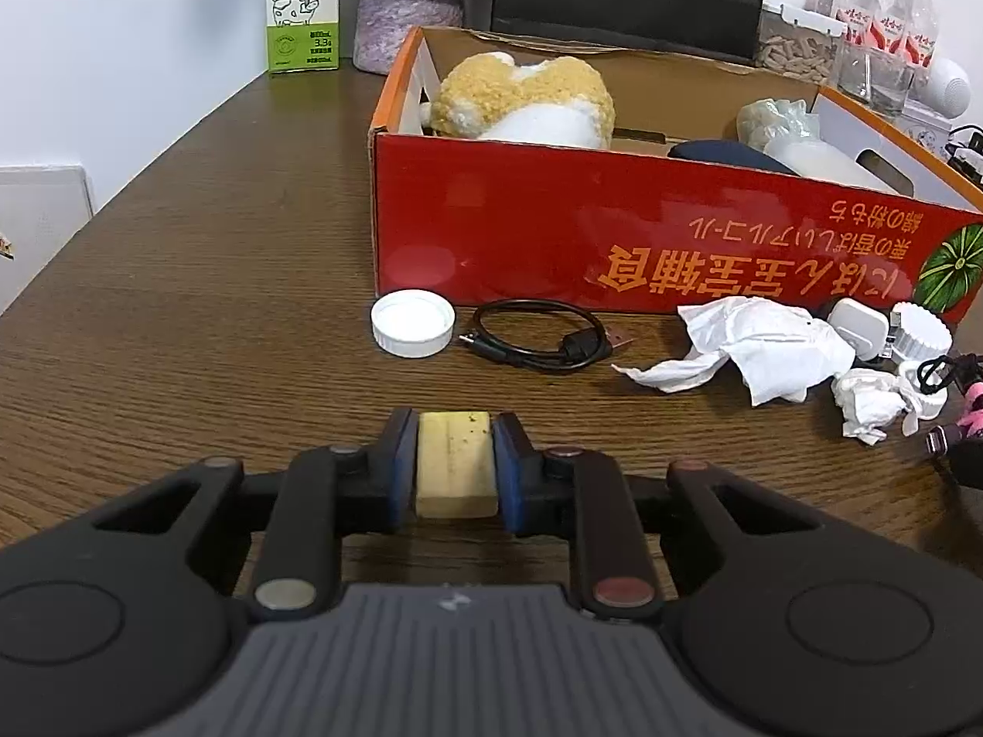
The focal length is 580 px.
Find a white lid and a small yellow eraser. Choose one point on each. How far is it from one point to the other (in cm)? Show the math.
White lid: at (412, 322), depth ≈ 20.7 cm
Small yellow eraser: at (455, 475), depth ≈ 13.2 cm
Gap across the image ≈ 3.5 cm
Depth gap = 20.7 - 13.2 = 7.5 cm
Distance = √(gap across the image² + depth gap²) = √(3.5² + 7.5²) = 8.3 cm
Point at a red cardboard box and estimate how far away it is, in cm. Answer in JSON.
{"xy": [622, 228], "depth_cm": 20.5}
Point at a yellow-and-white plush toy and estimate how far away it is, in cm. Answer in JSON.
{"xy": [554, 102], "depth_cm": 26.3}
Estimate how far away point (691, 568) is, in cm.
7.6
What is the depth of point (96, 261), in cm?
24.5
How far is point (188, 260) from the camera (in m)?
0.251
